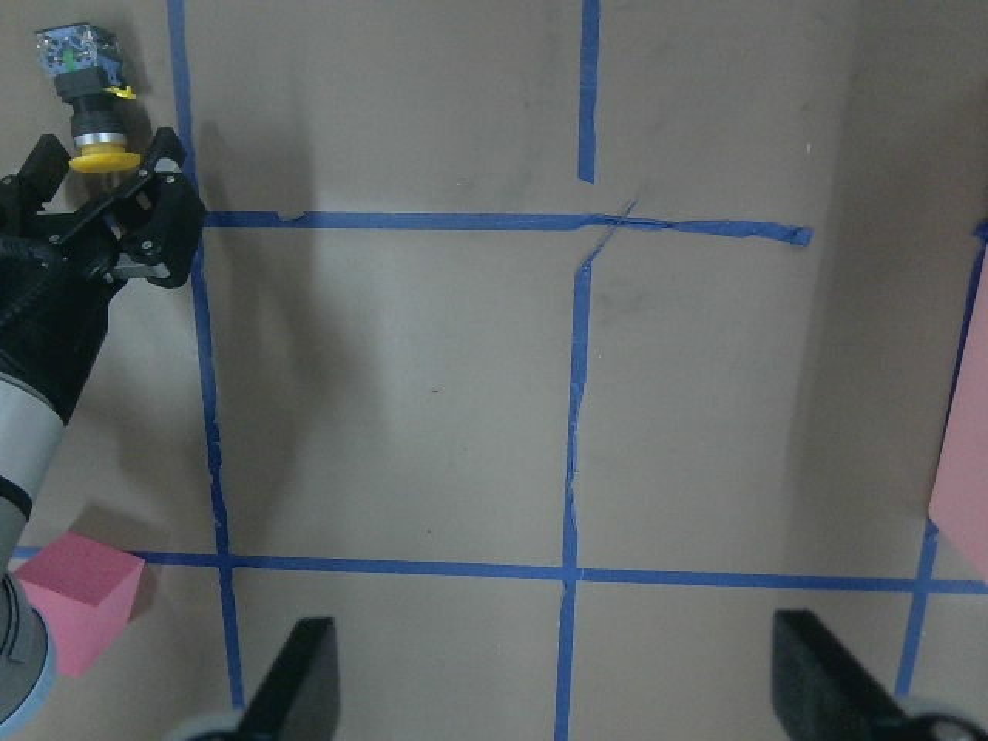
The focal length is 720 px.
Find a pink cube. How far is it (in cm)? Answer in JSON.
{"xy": [81, 582], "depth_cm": 46.9}
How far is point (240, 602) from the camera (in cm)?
50.8
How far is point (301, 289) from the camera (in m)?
0.453
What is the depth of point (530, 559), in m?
0.487
